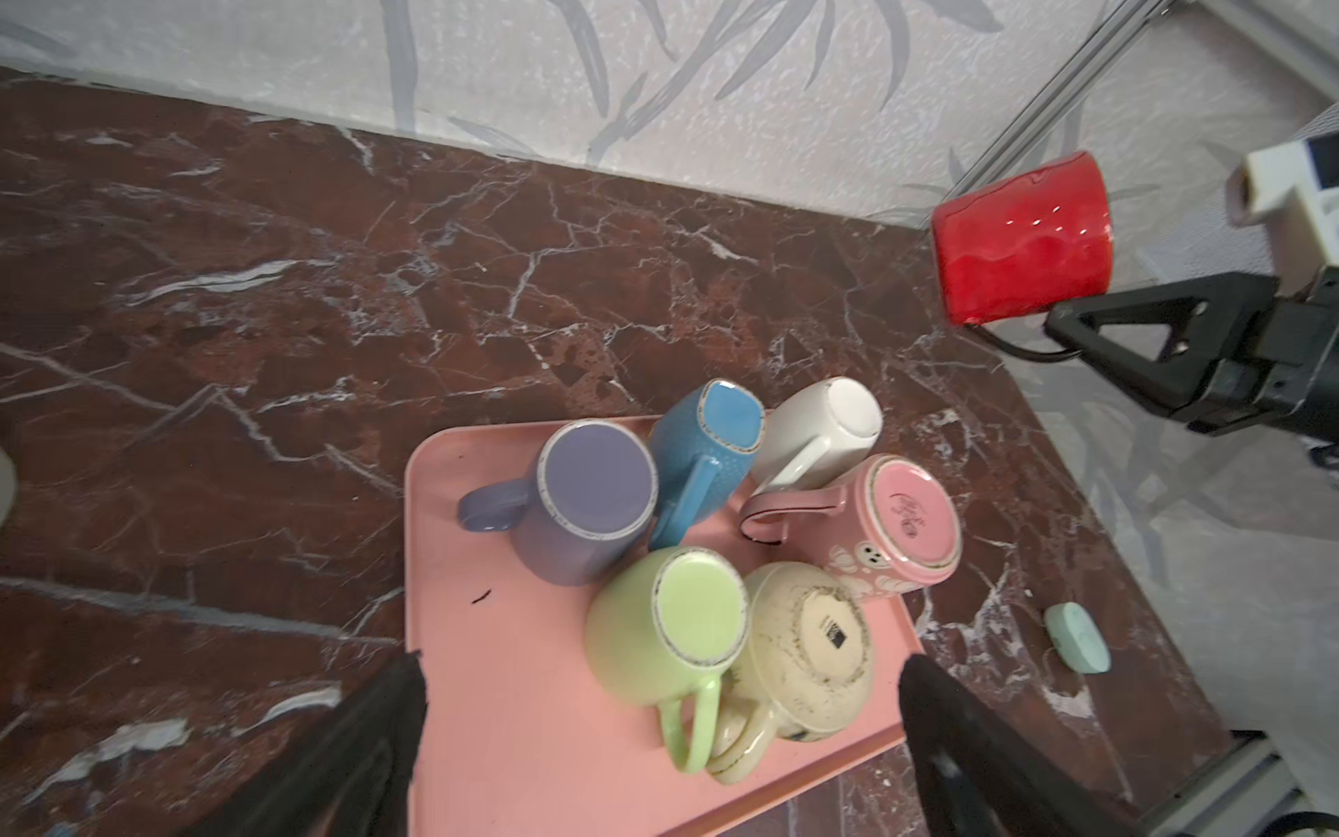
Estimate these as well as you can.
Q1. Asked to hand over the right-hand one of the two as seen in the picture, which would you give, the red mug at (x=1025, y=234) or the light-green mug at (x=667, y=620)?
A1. the red mug

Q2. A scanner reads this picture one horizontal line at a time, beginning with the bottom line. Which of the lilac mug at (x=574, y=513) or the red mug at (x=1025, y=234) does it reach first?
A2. the lilac mug

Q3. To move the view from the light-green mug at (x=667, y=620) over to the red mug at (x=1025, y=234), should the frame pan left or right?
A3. right

